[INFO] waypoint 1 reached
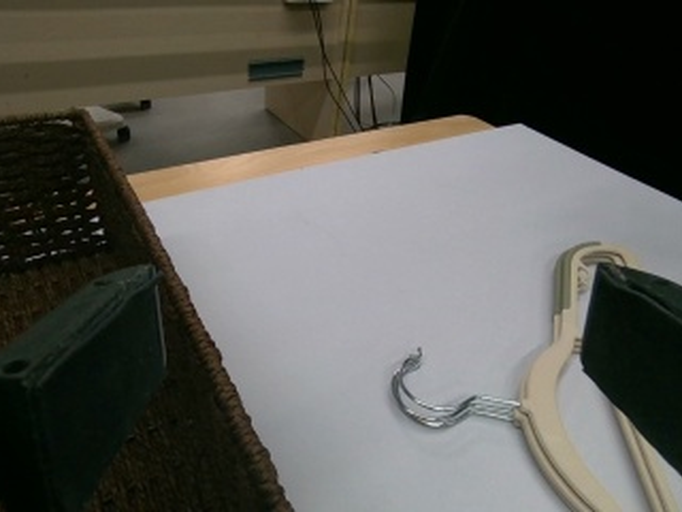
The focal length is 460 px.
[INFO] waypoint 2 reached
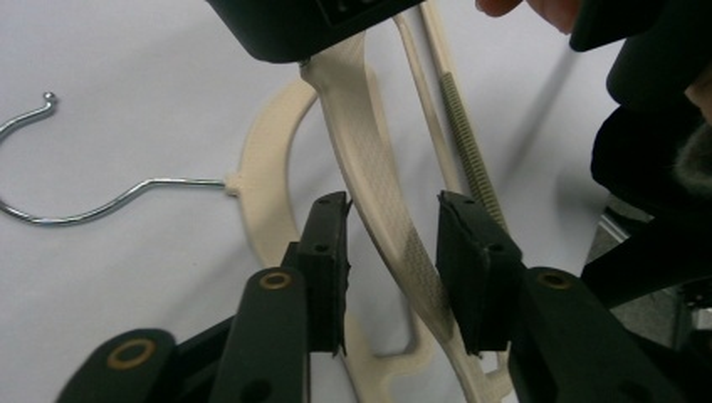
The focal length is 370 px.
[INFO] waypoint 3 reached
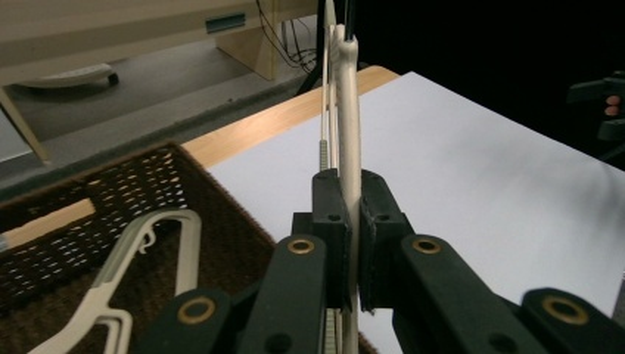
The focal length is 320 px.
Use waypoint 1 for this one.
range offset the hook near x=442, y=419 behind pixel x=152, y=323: 20.1 cm
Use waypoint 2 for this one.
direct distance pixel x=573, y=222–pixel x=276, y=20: 20.0 cm
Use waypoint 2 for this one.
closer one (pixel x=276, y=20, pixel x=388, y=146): pixel x=276, y=20
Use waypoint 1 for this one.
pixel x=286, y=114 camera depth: 209.1 cm
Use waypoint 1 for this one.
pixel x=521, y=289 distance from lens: 40.3 cm
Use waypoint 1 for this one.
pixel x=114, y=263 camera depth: 35.9 cm
